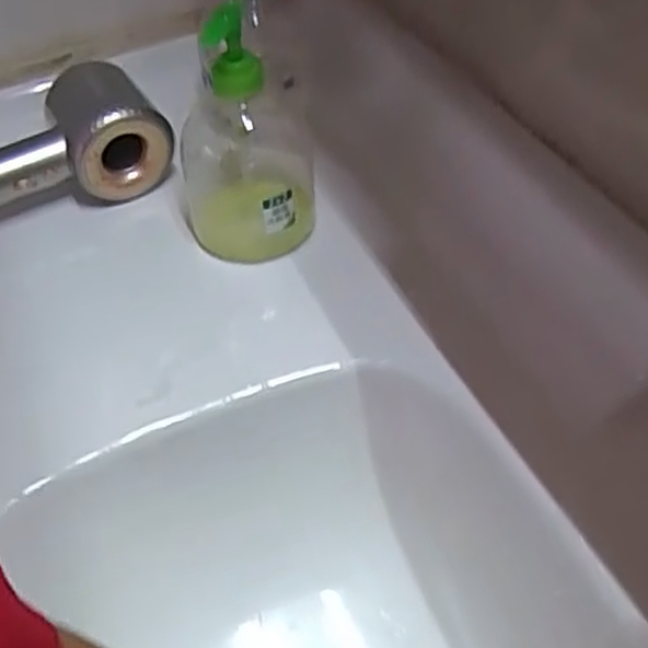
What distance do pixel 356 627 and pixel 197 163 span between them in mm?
296

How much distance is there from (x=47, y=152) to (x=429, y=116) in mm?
268

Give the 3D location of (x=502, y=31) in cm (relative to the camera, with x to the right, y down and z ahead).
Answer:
(16.0, -26.2, 74.6)

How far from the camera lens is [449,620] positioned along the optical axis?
1.604 ft

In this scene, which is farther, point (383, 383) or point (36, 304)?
point (36, 304)

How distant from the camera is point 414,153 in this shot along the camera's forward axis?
56.8cm

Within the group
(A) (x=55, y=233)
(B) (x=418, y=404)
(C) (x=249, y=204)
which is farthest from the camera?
(A) (x=55, y=233)

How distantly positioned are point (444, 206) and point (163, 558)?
288 millimetres

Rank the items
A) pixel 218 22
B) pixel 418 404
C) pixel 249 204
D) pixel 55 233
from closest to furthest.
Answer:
pixel 218 22
pixel 418 404
pixel 249 204
pixel 55 233

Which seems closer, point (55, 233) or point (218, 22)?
point (218, 22)

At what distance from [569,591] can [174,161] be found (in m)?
0.38

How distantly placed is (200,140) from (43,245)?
16.5cm

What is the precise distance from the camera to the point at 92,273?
62.6 centimetres

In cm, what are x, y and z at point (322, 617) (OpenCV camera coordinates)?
(-0.2, 16.7, 50.1)

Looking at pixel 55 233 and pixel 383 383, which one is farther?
pixel 55 233

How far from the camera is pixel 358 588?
0.50 metres

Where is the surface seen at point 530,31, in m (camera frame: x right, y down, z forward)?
(0.183, -0.261, 0.747)

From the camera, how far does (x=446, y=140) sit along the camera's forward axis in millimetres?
564

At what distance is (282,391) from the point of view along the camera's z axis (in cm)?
50.4

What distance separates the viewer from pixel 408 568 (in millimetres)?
496

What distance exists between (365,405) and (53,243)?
272mm

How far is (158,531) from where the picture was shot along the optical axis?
0.50 meters

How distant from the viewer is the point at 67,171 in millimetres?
588
